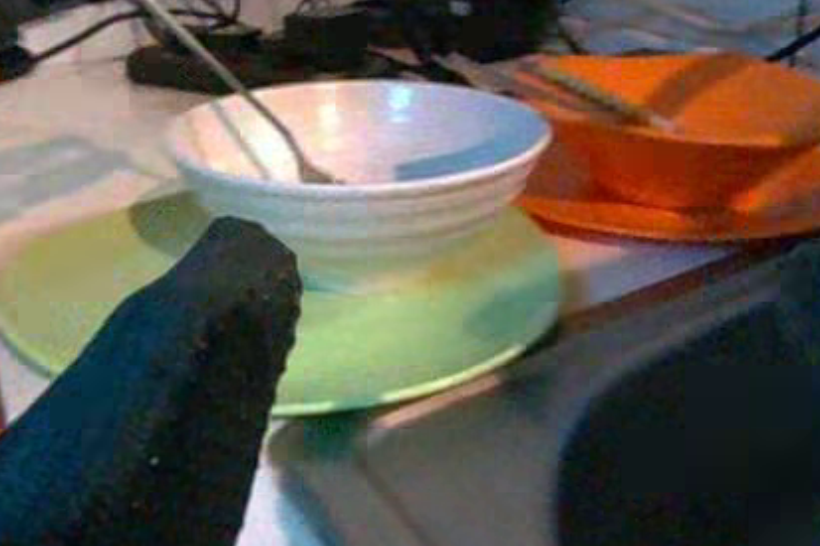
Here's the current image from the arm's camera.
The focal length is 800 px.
**Question:** Would the horizontal pixel coordinate of the centre be larger than that of the orange bowl seen at (747, 116)?
**Answer:** no

**Question:** Is the horizontal gap from the orange bowl seen at (747, 116) to the left edge bigger than half the image width?
**Answer:** yes

